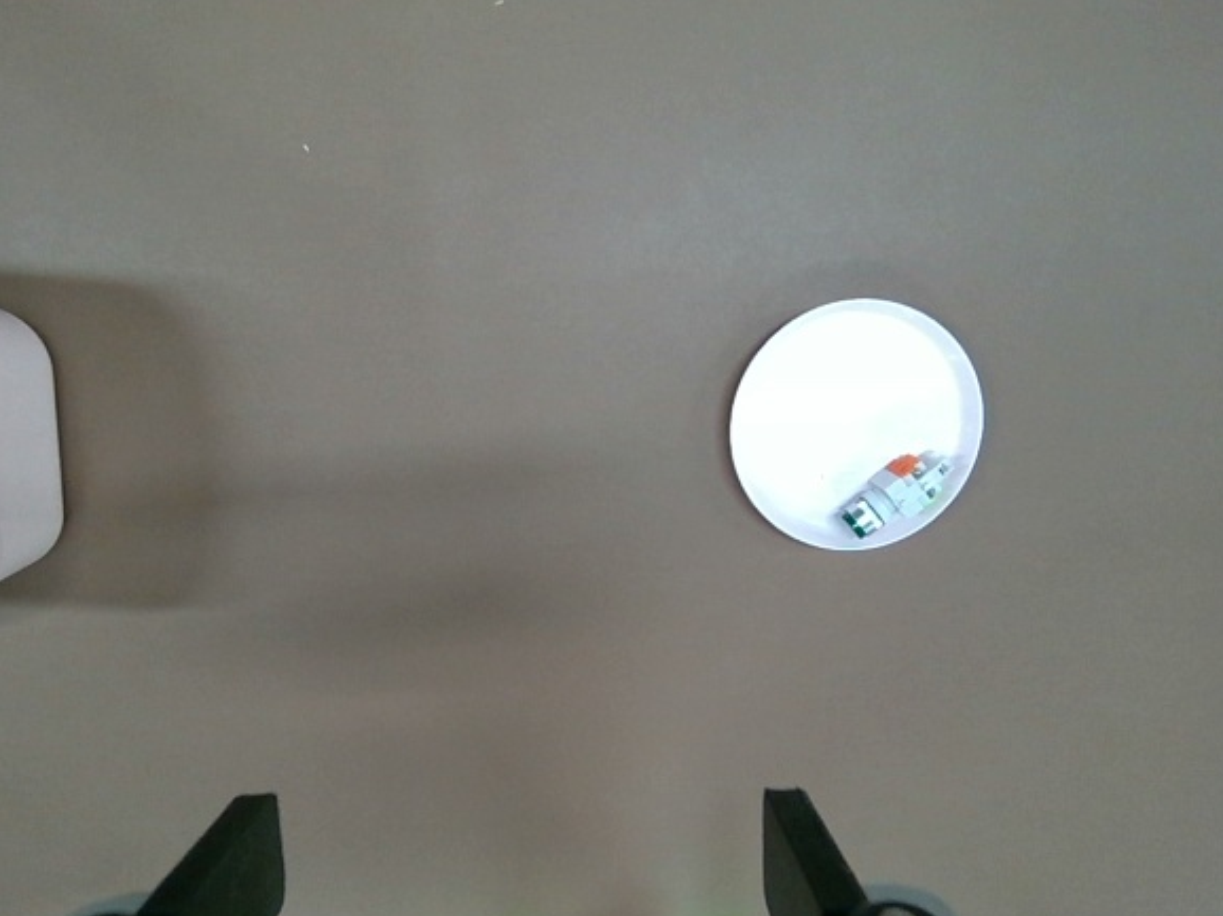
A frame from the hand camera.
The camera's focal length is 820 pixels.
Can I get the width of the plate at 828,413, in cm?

18.7 centimeters

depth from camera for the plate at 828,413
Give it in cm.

The plate at 828,413 sits about 60.9 centimeters away.

